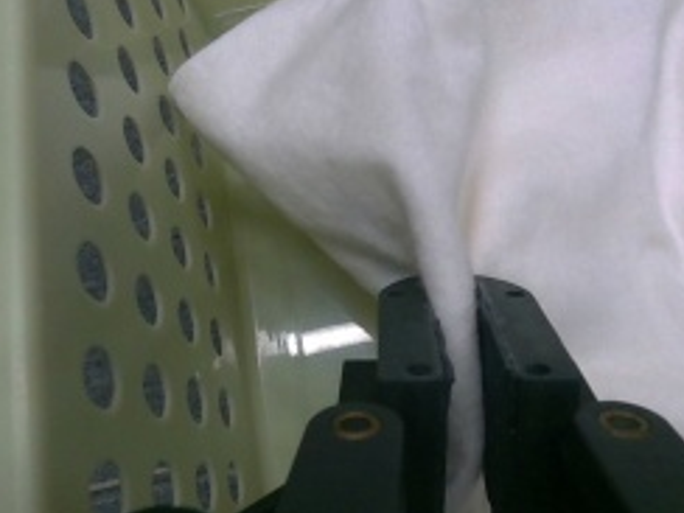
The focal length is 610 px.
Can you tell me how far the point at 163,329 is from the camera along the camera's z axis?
4.19 inches

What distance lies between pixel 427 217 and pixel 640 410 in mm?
48

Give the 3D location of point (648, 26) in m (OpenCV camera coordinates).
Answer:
(0.076, -0.057, 0.146)

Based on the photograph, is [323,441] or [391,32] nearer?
[323,441]

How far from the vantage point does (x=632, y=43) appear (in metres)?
0.145

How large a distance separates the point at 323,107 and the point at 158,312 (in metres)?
0.047

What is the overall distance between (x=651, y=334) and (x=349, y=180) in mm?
69

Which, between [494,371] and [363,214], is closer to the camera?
[494,371]

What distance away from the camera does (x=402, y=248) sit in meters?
0.115

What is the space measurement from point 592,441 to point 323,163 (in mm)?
69

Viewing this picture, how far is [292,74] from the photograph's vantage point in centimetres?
12.3

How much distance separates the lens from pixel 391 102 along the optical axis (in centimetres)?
11.1

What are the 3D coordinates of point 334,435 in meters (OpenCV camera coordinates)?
(-0.001, 0.020, 0.068)

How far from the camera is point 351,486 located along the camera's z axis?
6.0 centimetres

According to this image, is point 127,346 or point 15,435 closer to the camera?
point 15,435

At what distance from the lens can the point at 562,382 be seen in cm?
7.2

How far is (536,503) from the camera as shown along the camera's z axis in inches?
2.98

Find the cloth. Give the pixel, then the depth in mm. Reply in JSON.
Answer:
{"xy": [592, 189], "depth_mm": 132}
